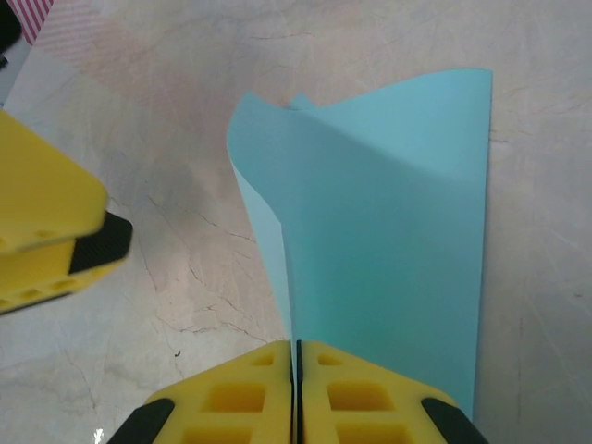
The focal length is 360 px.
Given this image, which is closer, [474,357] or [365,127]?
[474,357]

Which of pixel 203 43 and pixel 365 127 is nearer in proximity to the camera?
pixel 365 127

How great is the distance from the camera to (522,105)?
9.9 centimetres

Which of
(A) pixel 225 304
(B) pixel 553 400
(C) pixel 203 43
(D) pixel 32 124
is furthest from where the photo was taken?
(D) pixel 32 124

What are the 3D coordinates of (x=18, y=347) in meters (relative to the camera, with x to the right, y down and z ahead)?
(-0.186, 0.085, 0.245)

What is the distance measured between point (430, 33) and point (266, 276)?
10.2cm

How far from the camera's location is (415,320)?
0.100m

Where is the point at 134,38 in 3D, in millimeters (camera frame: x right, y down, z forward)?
(-114, -134, 262)

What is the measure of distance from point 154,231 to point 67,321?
0.287 ft

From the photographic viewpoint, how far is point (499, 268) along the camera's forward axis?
0.303 feet

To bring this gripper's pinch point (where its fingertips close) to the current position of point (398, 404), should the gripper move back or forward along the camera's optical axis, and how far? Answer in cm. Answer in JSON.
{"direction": "back", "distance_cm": 3.1}

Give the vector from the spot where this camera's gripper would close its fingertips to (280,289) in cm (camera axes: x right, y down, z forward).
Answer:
(-0.5, -1.1, 3.8)

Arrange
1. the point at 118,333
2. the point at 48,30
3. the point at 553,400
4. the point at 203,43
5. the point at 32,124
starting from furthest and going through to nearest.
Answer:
1. the point at 48,30
2. the point at 32,124
3. the point at 203,43
4. the point at 118,333
5. the point at 553,400

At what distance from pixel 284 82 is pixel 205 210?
66 millimetres

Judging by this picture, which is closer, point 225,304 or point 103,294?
point 225,304

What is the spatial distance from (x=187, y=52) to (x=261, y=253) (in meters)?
0.143

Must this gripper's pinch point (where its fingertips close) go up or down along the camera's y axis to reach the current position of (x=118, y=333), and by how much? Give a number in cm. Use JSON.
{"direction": "down", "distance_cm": 2.0}

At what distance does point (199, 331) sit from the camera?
0.149 meters

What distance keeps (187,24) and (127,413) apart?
21.6cm

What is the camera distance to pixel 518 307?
0.289 feet

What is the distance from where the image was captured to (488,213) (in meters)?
0.097

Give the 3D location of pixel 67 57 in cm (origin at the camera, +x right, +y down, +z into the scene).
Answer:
(-21.3, -15.7, 34.2)

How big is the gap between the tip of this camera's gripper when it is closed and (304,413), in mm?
33

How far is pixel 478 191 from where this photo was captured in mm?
100

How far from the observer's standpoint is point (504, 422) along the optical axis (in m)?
0.084

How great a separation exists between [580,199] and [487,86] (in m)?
0.041

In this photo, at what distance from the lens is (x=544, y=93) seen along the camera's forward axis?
0.096 m
